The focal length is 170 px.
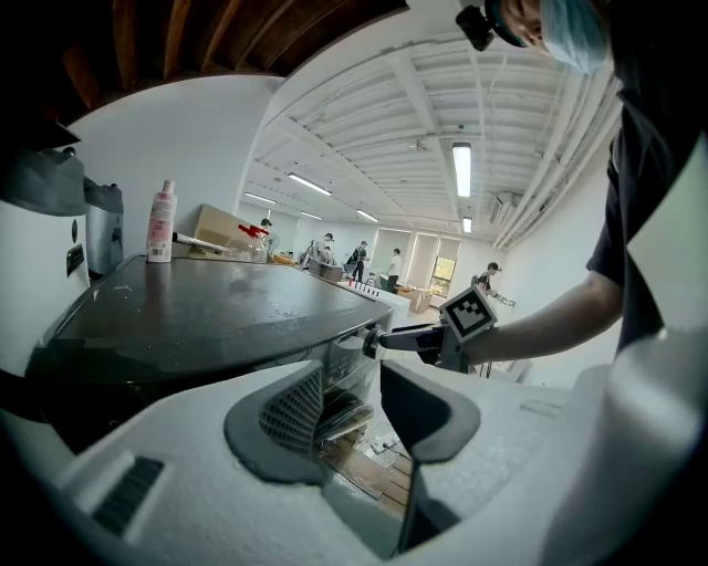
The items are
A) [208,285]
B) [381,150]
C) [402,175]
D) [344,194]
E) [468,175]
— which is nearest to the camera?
[208,285]

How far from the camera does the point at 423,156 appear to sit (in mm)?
2049

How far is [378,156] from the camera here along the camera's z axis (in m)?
2.351

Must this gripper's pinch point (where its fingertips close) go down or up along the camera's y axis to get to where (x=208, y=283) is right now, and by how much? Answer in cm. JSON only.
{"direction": "up", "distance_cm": 4.8}

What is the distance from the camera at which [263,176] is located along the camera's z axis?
366.9cm

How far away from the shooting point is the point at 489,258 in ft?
12.997

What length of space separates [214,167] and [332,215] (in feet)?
13.875

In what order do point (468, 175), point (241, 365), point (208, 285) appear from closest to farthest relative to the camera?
point (241, 365), point (208, 285), point (468, 175)

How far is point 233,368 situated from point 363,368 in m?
0.265

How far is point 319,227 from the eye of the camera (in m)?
5.239

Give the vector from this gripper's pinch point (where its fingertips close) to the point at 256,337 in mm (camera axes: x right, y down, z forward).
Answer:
(-119, 11, 57)

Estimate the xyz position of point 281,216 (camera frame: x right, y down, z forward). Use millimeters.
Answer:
(-2434, -2147, 5088)

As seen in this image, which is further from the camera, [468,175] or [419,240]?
[419,240]

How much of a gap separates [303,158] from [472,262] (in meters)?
4.875

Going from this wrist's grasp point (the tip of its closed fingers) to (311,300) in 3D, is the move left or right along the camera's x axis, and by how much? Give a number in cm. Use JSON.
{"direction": "left", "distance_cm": 10.1}

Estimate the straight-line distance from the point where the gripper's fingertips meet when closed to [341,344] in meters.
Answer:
0.139

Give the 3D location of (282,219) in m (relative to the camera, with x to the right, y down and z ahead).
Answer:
(-2.396, -2.036, 5.113)

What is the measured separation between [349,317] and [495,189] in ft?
11.043

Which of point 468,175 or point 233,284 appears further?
point 468,175

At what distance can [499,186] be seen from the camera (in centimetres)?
197.8

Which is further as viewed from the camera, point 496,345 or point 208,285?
point 208,285

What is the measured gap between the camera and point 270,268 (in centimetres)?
58.2

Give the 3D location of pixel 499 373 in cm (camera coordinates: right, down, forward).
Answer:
(159.1, 102.1, 136.7)

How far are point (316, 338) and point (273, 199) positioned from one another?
5795 mm

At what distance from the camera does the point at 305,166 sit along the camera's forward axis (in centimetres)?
309.0

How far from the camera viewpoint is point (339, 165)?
269.8cm

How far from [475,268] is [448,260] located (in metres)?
0.800
